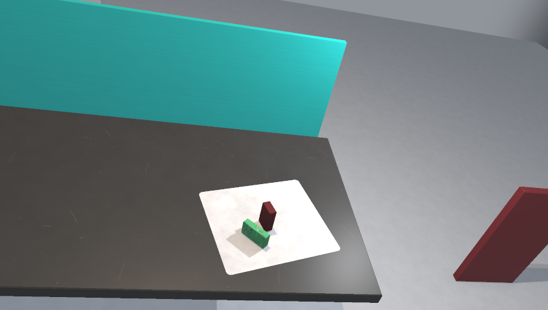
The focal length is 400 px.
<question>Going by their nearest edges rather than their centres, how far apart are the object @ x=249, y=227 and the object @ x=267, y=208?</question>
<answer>About 2.5 centimeters.</answer>
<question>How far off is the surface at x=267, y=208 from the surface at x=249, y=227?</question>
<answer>About 5.7 centimeters.</answer>
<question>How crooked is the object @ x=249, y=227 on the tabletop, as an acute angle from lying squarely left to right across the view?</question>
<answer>About 38°.</answer>
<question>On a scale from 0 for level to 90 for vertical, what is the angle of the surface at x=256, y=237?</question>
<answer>About 90°.</answer>
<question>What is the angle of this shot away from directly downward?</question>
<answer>About 53°.</answer>
